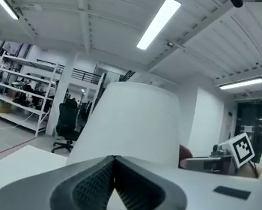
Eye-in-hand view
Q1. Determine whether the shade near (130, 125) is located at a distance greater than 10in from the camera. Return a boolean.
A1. False

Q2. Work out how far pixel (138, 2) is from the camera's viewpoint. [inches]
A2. Roughly 59.2in

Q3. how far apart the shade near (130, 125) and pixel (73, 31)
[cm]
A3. Roughly 342.1cm

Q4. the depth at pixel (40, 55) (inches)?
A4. Roughly 180.9in

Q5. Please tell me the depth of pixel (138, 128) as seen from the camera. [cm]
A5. Roughly 15.1cm

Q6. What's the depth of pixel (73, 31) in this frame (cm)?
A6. Roughly 246.6cm

